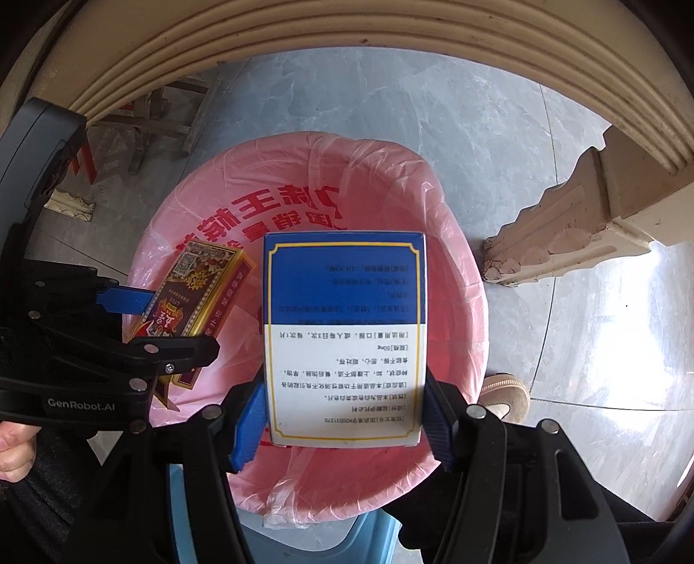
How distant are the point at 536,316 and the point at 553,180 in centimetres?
27.8

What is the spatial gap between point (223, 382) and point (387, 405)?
213mm

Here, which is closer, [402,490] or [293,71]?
[402,490]

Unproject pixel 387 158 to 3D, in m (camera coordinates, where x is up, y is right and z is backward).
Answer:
(0.076, 0.025, -0.136)

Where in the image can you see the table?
[347,26]

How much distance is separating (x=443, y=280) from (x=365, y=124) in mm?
434

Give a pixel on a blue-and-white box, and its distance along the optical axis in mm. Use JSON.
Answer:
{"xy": [344, 339], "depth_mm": 94}

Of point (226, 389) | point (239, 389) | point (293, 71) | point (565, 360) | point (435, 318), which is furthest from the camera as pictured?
point (293, 71)

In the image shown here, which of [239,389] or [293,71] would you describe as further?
[293,71]

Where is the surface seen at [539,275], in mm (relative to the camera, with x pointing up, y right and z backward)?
(21, 240, -262)

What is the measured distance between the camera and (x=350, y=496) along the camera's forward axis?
13.0cm

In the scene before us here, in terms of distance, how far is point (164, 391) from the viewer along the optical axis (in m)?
0.119

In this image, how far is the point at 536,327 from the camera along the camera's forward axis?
0.358 m

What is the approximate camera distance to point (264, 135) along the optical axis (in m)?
0.473

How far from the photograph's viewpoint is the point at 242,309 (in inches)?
12.02

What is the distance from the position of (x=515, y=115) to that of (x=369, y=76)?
0.337 m

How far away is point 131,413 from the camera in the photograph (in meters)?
0.061

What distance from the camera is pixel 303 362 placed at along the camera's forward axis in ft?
0.309

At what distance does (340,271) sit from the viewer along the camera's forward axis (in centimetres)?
9.5
